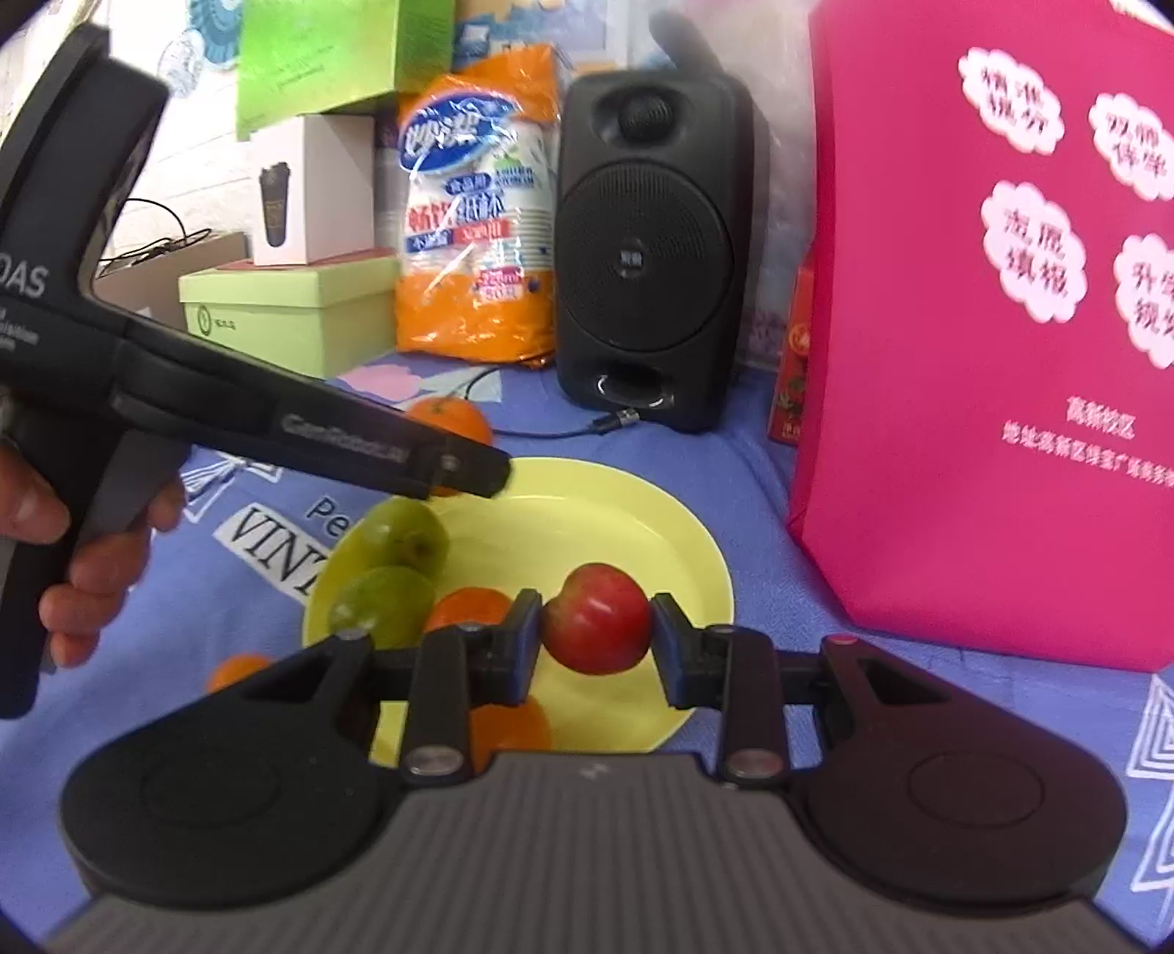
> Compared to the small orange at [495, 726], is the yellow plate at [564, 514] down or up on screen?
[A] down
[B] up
B
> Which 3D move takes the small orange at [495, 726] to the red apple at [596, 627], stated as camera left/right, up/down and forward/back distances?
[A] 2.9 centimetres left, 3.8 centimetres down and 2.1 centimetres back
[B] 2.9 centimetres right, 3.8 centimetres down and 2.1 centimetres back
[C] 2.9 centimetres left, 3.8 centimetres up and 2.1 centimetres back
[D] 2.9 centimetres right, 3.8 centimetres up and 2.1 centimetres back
D
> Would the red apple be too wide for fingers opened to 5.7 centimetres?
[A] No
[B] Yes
A
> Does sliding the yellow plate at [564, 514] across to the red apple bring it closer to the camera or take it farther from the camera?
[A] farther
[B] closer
B
